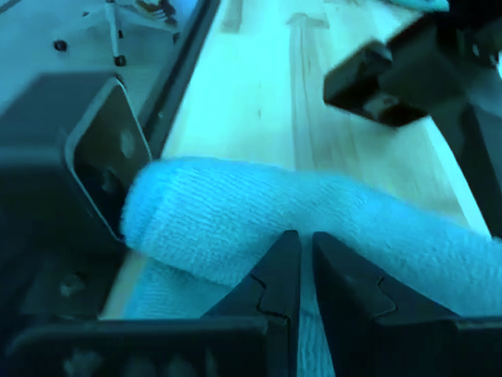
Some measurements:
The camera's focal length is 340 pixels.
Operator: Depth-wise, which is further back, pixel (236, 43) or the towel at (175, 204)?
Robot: Pixel (236, 43).
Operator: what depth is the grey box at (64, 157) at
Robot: 9.1 cm.
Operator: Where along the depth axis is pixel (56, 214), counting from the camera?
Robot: 10.3 cm.
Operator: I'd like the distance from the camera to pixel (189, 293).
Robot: 11.4 cm.
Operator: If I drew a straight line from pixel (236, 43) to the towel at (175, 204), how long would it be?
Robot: 18.6 cm.
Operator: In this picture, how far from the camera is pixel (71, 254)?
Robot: 12.6 cm.
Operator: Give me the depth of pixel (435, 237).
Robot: 10.0 cm.
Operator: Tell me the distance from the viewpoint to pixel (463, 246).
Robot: 9.9 cm.
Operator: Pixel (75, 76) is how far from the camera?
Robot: 11.3 cm.
